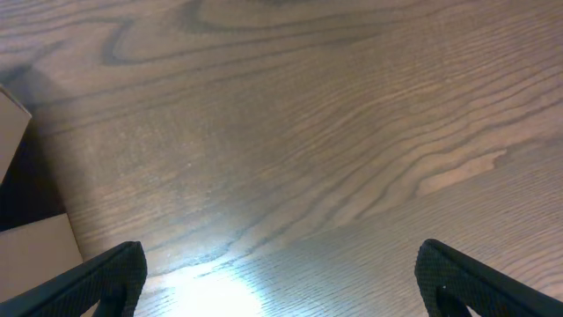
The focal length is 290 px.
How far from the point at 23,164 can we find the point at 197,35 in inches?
8.94

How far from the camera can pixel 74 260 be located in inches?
11.26

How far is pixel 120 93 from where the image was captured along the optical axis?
0.989 feet

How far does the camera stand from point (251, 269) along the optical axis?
31.6cm

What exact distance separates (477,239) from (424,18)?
266mm

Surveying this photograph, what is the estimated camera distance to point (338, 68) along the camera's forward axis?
0.318 m

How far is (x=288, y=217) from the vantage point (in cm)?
31.8

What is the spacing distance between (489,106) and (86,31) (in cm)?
45.7

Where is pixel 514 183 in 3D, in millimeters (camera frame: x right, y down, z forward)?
(281, 31, 337)

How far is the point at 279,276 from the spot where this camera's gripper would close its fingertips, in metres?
0.244

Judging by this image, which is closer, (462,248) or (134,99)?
(134,99)

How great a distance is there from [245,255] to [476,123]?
0.307 m

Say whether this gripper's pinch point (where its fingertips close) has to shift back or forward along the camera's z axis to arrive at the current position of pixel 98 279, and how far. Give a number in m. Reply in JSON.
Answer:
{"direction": "back", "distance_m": 0.022}

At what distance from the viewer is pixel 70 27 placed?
296 mm

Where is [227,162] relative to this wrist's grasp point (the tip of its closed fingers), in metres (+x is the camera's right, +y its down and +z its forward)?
(-0.056, -0.029, 0.217)

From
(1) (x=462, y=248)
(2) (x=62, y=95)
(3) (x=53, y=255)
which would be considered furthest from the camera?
(1) (x=462, y=248)

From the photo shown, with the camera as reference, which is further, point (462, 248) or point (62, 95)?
point (462, 248)

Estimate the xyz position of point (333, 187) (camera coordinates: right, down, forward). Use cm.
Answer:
(6.2, 3.4, 32.1)

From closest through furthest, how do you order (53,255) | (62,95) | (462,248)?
(53,255)
(62,95)
(462,248)

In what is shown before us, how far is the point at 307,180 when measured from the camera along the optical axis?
1.045 ft

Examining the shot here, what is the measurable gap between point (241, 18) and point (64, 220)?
284 millimetres

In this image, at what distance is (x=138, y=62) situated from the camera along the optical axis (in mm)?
302

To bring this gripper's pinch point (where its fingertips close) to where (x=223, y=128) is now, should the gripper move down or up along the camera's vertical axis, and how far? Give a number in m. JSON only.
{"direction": "up", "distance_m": 0.067}

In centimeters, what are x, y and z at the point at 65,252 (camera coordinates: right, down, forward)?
(-20.7, 9.2, 27.3)

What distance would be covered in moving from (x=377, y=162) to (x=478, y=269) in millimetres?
264

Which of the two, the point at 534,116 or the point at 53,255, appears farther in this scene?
the point at 534,116

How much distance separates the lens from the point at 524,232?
34.0 cm
